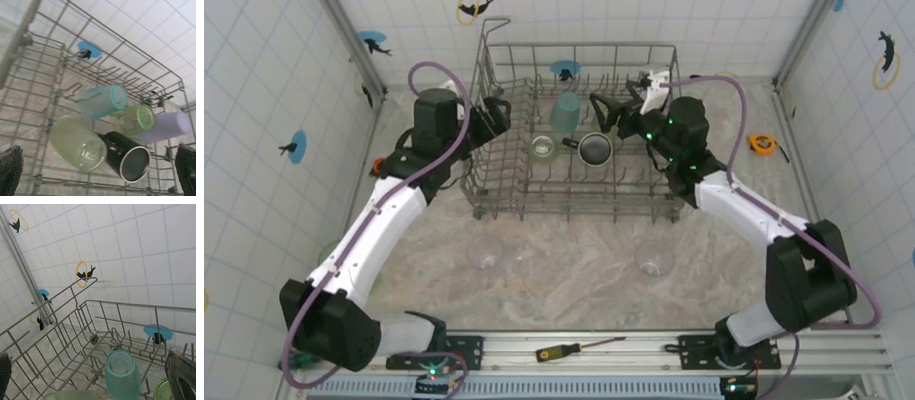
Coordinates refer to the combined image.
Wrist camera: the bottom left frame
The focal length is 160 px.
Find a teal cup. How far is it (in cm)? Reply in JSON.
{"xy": [121, 376], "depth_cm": 28.1}
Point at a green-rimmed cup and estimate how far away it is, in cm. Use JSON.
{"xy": [161, 391], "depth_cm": 24.2}
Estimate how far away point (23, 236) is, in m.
0.660
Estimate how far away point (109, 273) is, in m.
0.503
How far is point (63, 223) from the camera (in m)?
0.509
